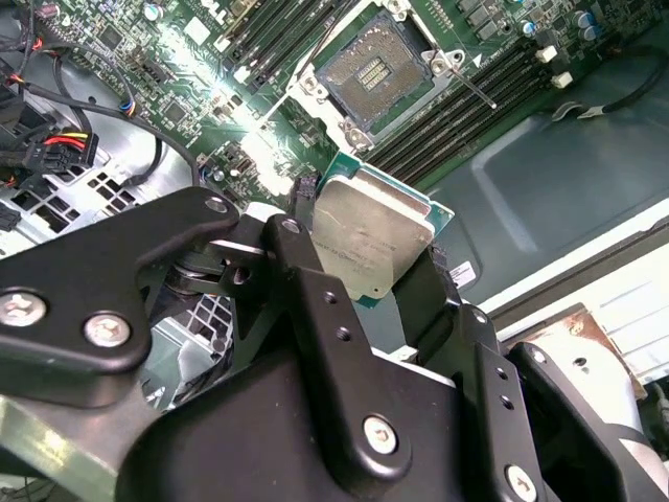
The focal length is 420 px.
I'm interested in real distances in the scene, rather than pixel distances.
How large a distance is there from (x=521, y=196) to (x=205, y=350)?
0.790 feet

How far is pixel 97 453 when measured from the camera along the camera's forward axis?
0.055 meters

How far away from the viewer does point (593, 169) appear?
8.44 inches

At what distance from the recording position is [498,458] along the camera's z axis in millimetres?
71

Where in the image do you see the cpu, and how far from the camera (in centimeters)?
(373, 236), 14.7 centimeters

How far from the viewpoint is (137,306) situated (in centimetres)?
6.8

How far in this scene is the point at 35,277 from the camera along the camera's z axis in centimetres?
6.3

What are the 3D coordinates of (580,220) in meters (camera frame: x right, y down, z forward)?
(0.118, -0.013, 0.196)

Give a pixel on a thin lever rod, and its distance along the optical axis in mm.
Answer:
(476, 91), 272 mm

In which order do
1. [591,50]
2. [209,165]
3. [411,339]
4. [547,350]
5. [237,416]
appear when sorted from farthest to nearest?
[547,350] → [209,165] → [591,50] → [411,339] → [237,416]

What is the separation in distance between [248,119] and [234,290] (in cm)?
21.4

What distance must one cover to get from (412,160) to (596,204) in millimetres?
132

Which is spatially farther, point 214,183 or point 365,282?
point 214,183

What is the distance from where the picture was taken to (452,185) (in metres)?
0.297

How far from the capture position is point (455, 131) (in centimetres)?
28.8

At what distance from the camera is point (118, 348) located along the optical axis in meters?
0.060

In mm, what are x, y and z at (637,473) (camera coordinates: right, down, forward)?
(64, 47, 86)

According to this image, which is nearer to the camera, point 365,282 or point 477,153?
point 365,282

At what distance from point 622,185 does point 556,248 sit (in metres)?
0.043
